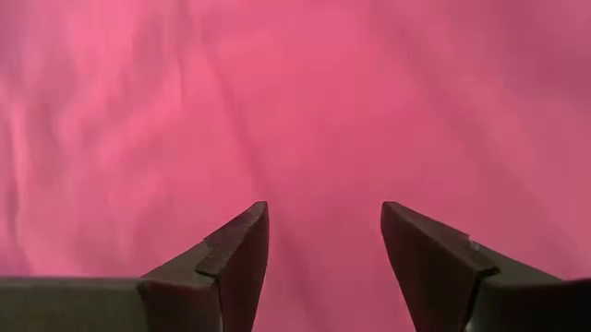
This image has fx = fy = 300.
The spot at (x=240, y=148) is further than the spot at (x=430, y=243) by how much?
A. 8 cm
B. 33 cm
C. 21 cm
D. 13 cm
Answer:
A
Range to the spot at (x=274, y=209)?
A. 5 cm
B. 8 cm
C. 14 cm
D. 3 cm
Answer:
C
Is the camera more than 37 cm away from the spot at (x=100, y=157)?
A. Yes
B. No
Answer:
B
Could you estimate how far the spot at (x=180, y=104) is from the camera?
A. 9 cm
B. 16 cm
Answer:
B
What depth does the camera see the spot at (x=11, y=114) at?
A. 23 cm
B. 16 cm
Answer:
B
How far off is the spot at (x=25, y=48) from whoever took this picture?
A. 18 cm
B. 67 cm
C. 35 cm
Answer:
A
